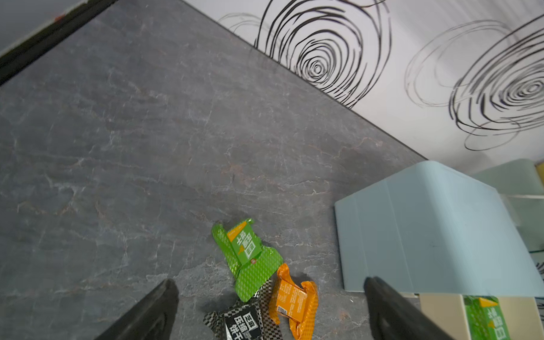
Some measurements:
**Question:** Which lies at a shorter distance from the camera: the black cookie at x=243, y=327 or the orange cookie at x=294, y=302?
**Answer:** black cookie

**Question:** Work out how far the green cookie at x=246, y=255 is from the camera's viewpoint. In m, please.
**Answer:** 0.240

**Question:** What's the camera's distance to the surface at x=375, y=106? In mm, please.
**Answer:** 568

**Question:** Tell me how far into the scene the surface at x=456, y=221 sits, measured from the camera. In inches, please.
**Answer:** 8.0

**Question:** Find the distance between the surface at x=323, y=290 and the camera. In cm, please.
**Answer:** 28.6

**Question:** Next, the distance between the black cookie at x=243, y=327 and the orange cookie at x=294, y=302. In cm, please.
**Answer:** 6.8

